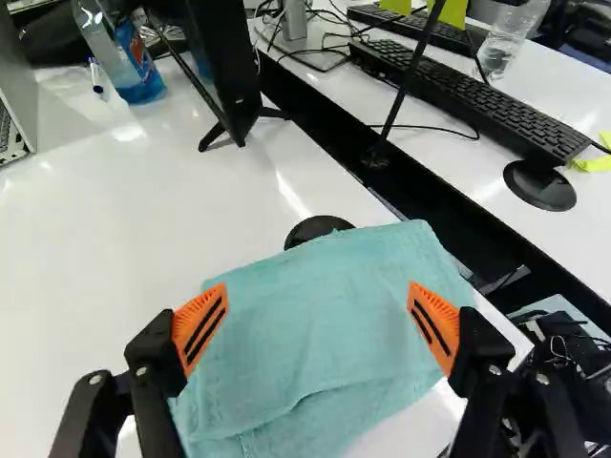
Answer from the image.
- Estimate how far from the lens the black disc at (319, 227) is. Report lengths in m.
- 0.264 m or so.
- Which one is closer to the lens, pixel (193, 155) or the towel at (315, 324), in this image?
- Should be the towel at (315, 324).
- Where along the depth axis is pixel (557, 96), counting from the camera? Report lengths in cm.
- Approximately 40.6 cm.
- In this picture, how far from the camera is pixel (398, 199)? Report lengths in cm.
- Roughly 34.6 cm.
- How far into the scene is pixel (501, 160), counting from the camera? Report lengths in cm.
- Around 31.8 cm.
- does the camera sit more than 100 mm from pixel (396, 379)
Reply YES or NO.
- YES
